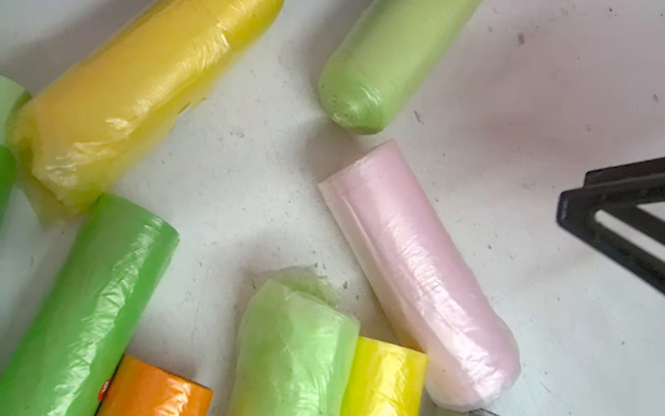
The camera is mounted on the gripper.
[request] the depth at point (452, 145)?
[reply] 14.0 inches
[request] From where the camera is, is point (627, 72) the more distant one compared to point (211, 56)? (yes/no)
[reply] Yes
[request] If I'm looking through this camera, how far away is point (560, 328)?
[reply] 14.5 inches
